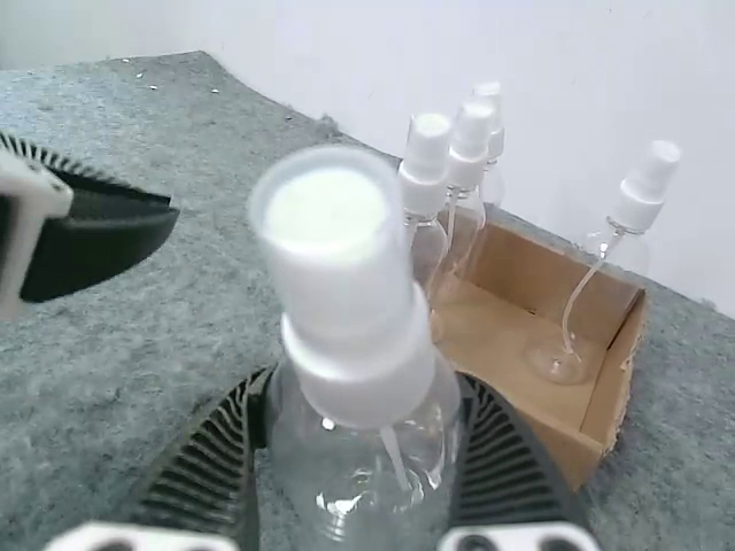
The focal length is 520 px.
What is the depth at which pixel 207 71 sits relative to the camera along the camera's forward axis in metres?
0.648

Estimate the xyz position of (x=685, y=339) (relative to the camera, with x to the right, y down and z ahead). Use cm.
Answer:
(24.0, 4.9, 40.7)

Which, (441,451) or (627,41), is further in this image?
(627,41)

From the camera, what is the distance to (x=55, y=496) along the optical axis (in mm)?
222

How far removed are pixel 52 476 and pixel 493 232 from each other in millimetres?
299

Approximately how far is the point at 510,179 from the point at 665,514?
343 mm

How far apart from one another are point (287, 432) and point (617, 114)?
45.1 centimetres

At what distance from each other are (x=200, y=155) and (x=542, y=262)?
0.315m

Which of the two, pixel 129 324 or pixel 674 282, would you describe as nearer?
pixel 129 324

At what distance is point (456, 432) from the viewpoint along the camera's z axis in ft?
0.361

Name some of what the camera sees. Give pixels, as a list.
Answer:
- bottle [345, 286]

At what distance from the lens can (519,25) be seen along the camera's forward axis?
47.3 cm

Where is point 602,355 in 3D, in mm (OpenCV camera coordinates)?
(156, 55, 362)

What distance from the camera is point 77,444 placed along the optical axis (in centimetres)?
24.2

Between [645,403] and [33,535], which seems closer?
[33,535]

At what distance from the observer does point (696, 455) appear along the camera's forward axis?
12.54 inches

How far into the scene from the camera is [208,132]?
0.513 metres

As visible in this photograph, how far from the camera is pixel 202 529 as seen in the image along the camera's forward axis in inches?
3.17
